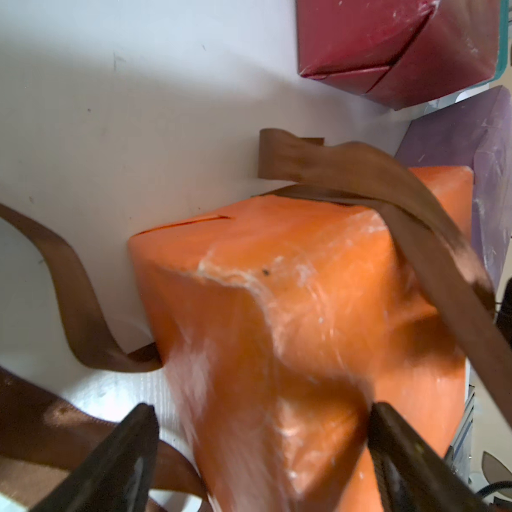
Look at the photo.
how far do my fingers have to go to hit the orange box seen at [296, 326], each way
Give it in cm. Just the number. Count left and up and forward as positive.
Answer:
[-0.9, +3.7, -0.1]
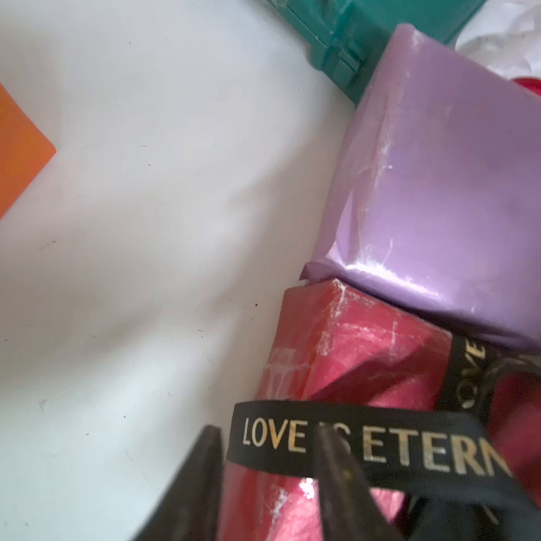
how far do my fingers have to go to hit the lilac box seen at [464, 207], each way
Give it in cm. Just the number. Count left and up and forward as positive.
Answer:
[-9.6, +4.7, +8.3]
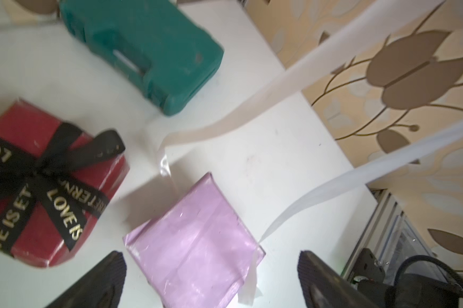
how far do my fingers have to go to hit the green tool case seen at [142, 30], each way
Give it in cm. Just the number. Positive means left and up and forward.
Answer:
[+12.5, +13.8, +32.1]
